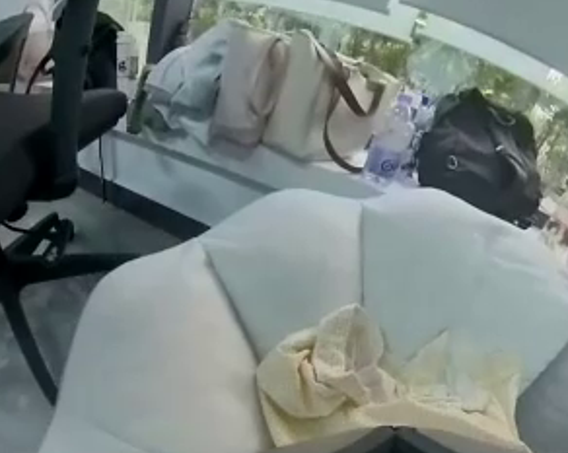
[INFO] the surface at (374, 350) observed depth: 37 centimetres
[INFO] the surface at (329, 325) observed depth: 35 centimetres
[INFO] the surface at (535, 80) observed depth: 73 centimetres
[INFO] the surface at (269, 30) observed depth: 62 centimetres
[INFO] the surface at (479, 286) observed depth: 40 centimetres
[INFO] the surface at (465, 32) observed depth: 80 centimetres
